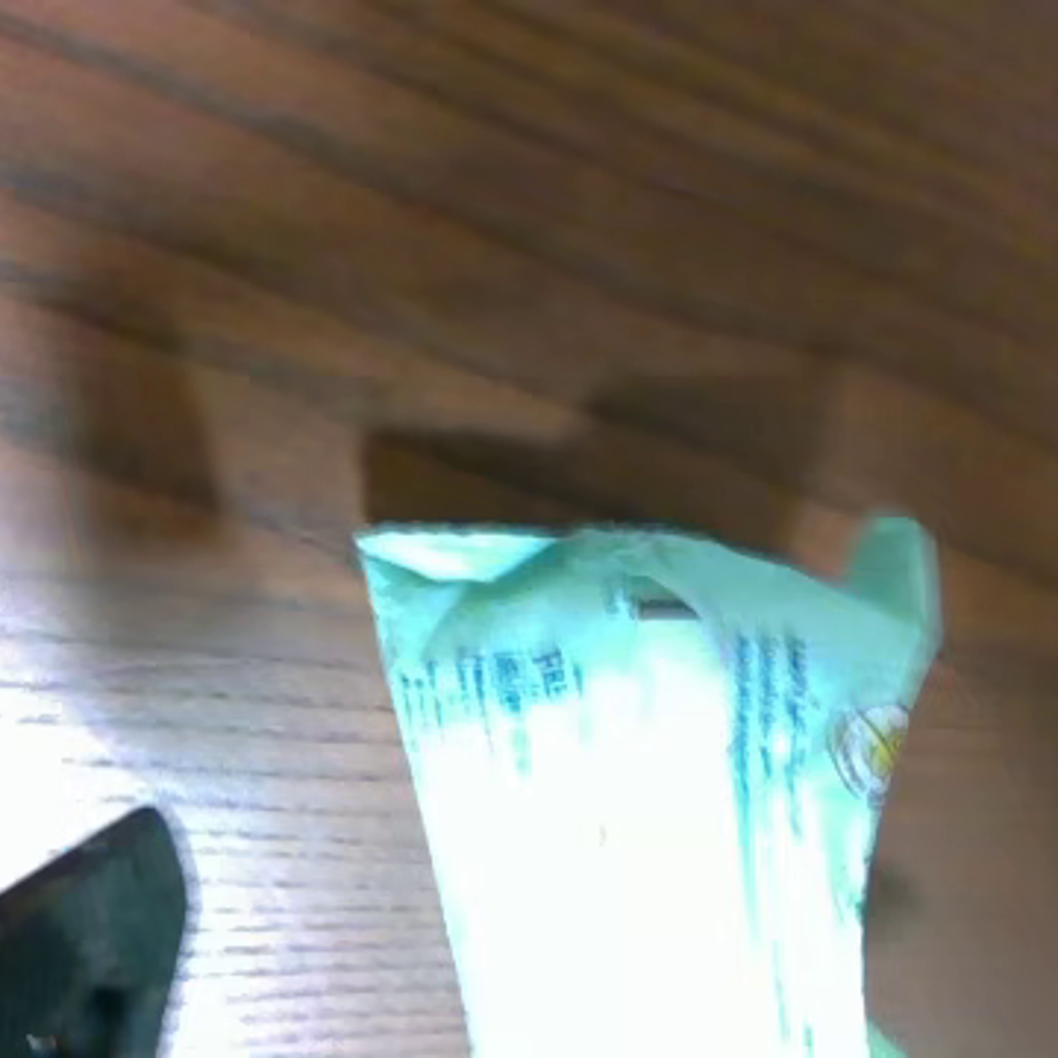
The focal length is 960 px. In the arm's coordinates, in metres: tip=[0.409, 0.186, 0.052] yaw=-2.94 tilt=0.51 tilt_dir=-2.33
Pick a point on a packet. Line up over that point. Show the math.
Packet: pixel (656, 692)
Where the gripper would land: (510, 755)
Error right in the image ≈ 0.017 m
Error up in the image ≈ 0.009 m
Image right, in the arm's axes = (cos(yaw), sin(yaw)) = (cos(-2.94), sin(-2.94)) = (-0.980, -0.200)
Image up, in the arm's axes = (-sin(yaw), cos(yaw)) = (0.200, -0.980)
Move = error right · image right + error up · image up = 0.017 · (-0.980, -0.200) + 0.009 · (0.200, -0.980) = (-0.015, -0.012) m
Target = tip + move = (0.409, 0.186) + (-0.015, -0.012) = (0.394, 0.174) m
Distance to move = √((-0.015)² + (-0.012)²) = 0.019 m
Lined up before moving (within 0.02 m)? 0.019 < 0.02, so yes
